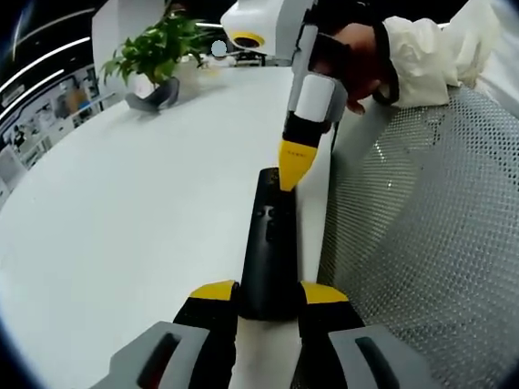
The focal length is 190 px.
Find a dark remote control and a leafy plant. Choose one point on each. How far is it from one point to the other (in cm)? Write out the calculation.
Dark remote control: at (267, 291), depth ≈ 10.4 cm
Leafy plant: at (154, 54), depth ≈ 39.5 cm
Gap in the image plane ≈ 57.2 cm
Depth gap = 39.5 − 10.4 = 29.1 cm
Distance = √(gap in the image plane² + depth gap²) = √(57.2² + 29.1²) = 64.2 cm
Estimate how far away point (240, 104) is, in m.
0.444
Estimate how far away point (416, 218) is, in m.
0.105
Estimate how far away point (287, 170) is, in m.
0.147
